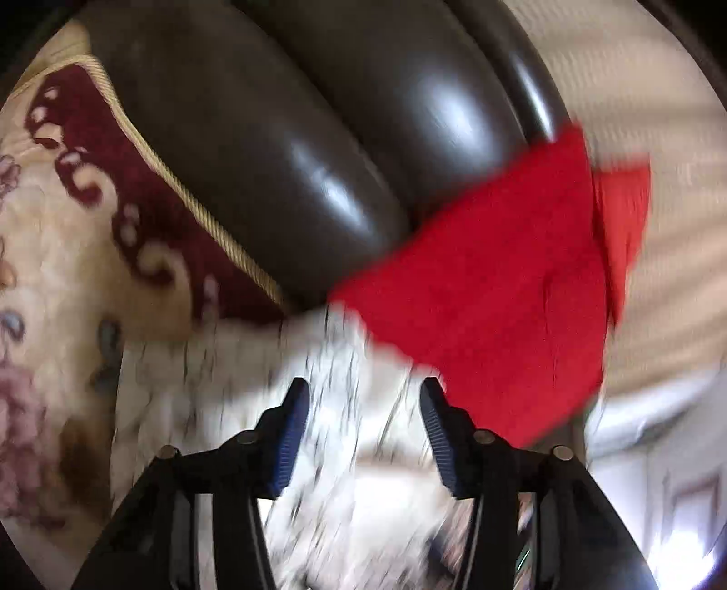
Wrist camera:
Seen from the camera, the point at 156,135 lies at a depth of 165 mm.
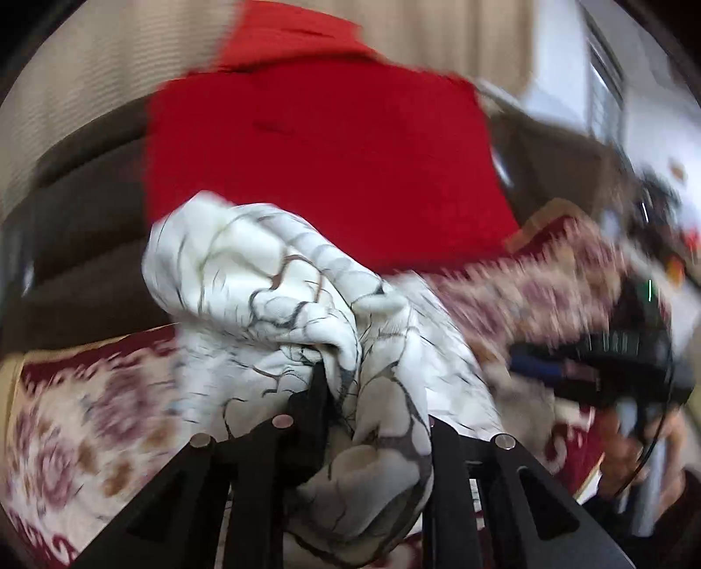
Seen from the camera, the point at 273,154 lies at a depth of 439 mm.
